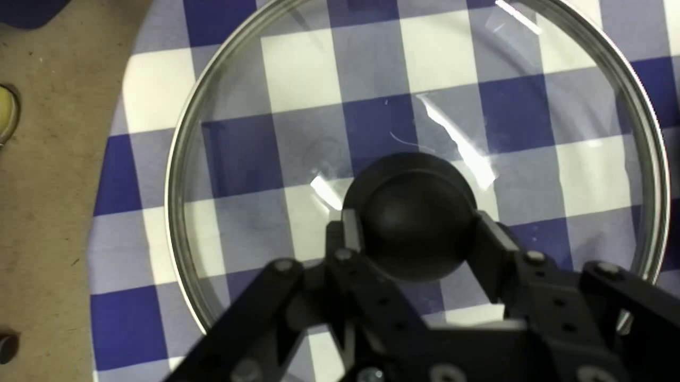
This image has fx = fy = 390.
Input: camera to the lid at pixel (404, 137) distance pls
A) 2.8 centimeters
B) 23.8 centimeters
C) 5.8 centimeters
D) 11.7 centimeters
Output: B)
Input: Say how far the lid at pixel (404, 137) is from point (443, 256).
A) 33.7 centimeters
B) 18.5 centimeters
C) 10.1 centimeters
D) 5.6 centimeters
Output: C)
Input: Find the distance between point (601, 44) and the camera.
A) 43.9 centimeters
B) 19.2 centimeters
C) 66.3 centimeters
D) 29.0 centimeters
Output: B)
